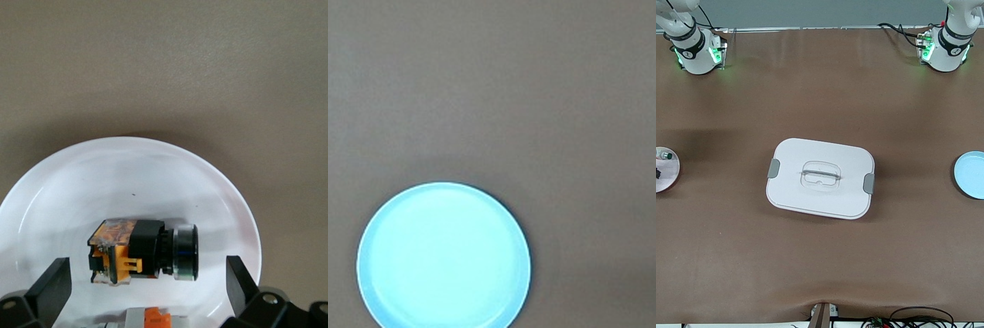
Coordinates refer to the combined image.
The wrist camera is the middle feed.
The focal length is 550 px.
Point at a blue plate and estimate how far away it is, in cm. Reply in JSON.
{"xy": [446, 270], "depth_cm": 60.2}
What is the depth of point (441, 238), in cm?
59.9
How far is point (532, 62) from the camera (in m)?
0.587
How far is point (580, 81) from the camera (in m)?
0.589
